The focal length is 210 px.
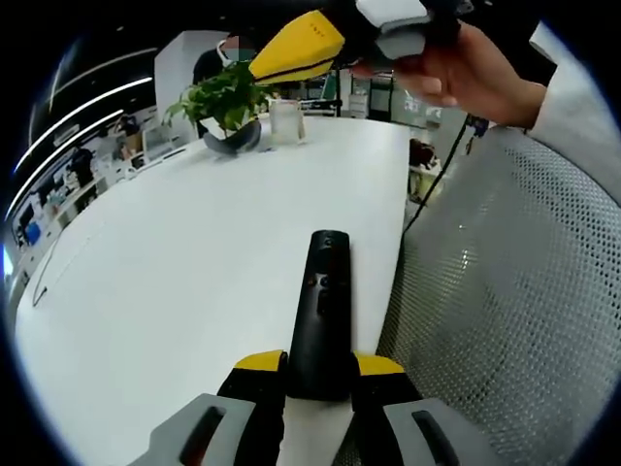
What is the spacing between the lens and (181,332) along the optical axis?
13.1 centimetres

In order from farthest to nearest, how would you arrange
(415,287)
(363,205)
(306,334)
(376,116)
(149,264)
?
(376,116) → (363,205) → (149,264) → (415,287) → (306,334)

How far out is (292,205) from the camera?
0.275 metres

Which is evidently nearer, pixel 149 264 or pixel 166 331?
pixel 166 331

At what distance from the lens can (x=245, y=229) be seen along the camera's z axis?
23.4 centimetres

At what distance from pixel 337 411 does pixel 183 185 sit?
18.71 inches

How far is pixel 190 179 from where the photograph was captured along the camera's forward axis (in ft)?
1.275

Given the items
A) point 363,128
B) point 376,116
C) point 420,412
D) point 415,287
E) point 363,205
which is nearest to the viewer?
point 420,412

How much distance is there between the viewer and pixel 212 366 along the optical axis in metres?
0.114

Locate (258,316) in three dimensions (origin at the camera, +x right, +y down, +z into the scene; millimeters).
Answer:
(-49, 52, 149)

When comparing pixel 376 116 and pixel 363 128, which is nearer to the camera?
pixel 363 128

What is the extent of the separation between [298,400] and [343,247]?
11.7cm

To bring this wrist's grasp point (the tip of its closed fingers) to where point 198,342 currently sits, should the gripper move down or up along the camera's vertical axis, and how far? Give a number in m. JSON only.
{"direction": "down", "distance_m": 0.021}

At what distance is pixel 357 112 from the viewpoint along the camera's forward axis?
4.179 m

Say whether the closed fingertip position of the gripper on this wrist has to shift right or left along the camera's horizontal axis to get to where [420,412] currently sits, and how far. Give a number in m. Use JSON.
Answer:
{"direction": "right", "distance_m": 0.037}

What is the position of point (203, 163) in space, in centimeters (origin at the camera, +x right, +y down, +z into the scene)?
(-33.6, -24.5, 47.7)

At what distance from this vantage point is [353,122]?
1.014 metres

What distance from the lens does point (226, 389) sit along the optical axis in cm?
6.3

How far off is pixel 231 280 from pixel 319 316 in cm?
10.1

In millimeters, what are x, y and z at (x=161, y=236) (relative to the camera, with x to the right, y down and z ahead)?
(-228, -19, 227)

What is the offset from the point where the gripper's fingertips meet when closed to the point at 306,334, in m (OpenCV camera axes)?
(-0.006, -0.001, -0.011)

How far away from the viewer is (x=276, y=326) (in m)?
0.144

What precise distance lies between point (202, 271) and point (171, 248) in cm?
7.8

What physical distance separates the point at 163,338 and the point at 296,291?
128 millimetres

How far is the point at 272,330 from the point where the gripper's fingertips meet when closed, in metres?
0.039

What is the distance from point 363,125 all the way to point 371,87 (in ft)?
14.058

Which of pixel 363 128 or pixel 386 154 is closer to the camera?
pixel 386 154
